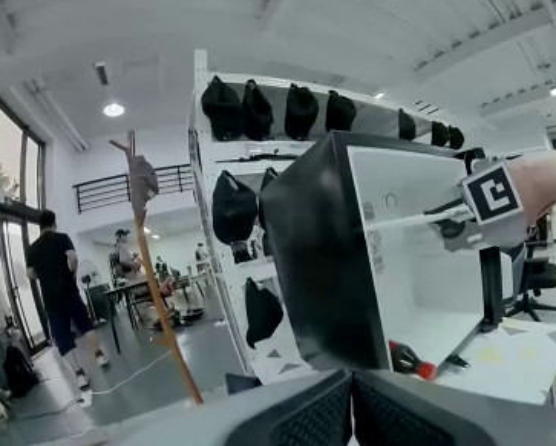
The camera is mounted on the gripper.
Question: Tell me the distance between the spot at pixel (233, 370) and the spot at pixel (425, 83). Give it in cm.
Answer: Around 383.2 cm.

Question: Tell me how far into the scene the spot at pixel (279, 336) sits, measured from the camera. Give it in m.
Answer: Its depth is about 0.816 m.

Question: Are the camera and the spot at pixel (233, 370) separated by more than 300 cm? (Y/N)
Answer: N

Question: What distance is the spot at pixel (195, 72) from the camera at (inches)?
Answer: About 36.4 in.

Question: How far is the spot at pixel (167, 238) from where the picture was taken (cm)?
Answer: Around 511.5 cm.

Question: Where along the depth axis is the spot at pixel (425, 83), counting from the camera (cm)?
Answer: I'd estimate 238.2 cm.

